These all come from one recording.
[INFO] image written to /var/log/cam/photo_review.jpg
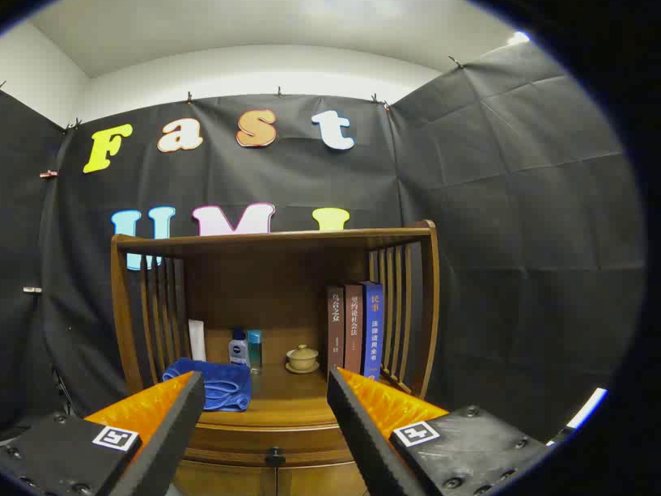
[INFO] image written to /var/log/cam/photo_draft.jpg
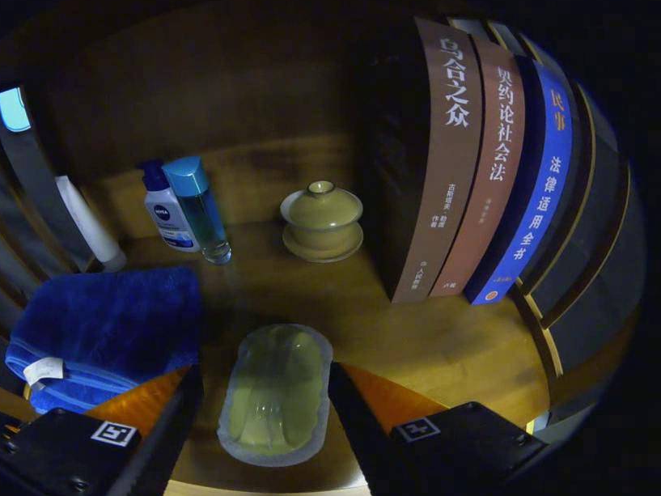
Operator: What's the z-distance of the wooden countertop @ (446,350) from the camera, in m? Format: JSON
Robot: {"answer_m": 0.199}
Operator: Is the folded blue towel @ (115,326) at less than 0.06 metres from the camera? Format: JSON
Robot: {"answer": false}
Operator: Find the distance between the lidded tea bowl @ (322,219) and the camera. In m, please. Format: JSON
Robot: {"answer_m": 0.241}
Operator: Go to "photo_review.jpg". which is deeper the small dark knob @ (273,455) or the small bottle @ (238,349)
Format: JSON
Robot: {"answer": "small bottle"}
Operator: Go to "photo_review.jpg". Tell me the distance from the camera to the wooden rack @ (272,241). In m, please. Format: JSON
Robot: {"answer_m": 0.414}
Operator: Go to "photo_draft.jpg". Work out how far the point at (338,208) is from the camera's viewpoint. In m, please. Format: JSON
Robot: {"answer_m": 0.249}
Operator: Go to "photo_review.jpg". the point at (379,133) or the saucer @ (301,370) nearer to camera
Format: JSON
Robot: {"answer": "saucer @ (301,370)"}
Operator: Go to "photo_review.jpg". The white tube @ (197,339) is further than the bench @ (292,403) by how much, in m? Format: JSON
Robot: {"answer_m": 0.141}
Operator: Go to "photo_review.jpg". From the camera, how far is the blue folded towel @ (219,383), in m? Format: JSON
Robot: {"answer_m": 0.429}
